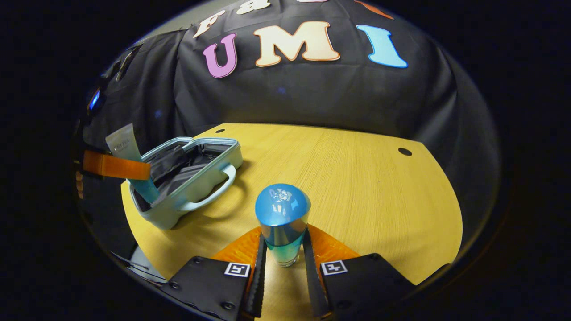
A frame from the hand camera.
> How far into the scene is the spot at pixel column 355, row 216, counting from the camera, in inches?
9 in.
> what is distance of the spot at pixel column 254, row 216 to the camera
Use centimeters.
26 cm.
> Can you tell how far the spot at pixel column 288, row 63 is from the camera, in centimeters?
50 cm.
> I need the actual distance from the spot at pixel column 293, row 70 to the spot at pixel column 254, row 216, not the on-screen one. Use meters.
0.67 m.
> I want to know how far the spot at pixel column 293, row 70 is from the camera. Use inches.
21 in.
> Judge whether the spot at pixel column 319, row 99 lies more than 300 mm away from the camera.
Yes.
